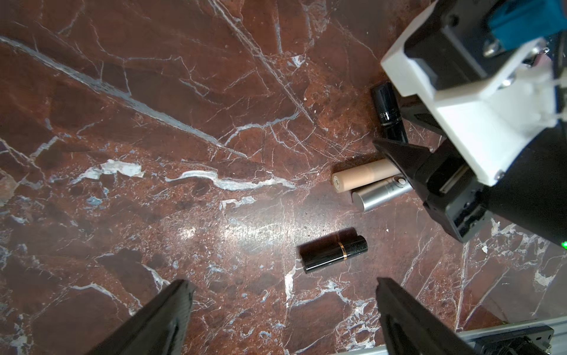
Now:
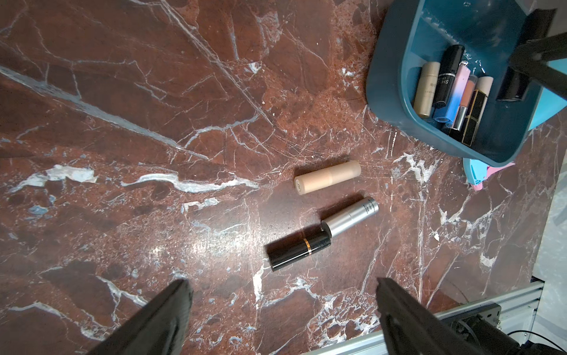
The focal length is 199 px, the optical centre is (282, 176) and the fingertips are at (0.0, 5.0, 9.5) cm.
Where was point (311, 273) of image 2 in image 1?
[343, 277]
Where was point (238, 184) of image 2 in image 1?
[274, 183]
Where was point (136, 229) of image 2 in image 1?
[178, 223]
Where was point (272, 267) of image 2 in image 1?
[304, 269]
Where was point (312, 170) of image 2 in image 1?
[351, 167]
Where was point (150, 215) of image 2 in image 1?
[190, 210]
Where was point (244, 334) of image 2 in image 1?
[273, 330]
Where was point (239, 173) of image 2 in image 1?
[277, 172]
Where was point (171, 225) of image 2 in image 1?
[210, 221]
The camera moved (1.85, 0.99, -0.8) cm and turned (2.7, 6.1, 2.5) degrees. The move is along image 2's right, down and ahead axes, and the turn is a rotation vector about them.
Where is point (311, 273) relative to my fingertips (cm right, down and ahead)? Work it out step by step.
Same point in image 1: (343, 277)
Lens distortion: small
Without the rotation = (343, 277) rotated by (-2.7, -6.1, -2.5) degrees = (326, 284)
Shift in x = 326 - 311 = 15 px
Pixels from centre = 326 - 282 = 44 px
Depth = (focal length * move right - pixels from centre * move ahead) / shift = (199 * 1.85 - 44 * (-0.8)) / 15 = (368.15 - (-35.2)) / 15 = 403.35 / 15 = 26.9 cm
Right of the camera: about 3.9 cm
Down from the camera: about 12.3 cm
Offset = (right, down, depth) - fingertips = (3.9, 12.3, 26.9) - (0.0, 5.0, 9.5) = (3.9, 7.3, 17.4) cm
Would closing now pinch that exact spot? no
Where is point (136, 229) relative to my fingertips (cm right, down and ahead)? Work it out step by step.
Same point in image 1: (178, 223)
Lens distortion: small
Without the rotation = (178, 223) rotated by (-2.7, -6.1, -2.5) degrees = (150, 242)
Shift in x = 150 - 136 = 14 px
Pixels from centre = 150 - 282 = -132 px
Depth = (focal length * move right - pixels from centre * move ahead) / shift = (199 * 1.85 - (-132) * (-0.8)) / 14 = (368.15 - 105.6) / 14 = 262.55 / 14 = 18.8 cm
Right of the camera: about -13.8 cm
Down from the camera: about 4.7 cm
Offset = (right, down, depth) - fingertips = (-13.8, 4.7, 18.8) - (0.0, 5.0, 9.5) = (-13.8, -0.3, 9.3) cm
Would closing now pinch that exact spot? no
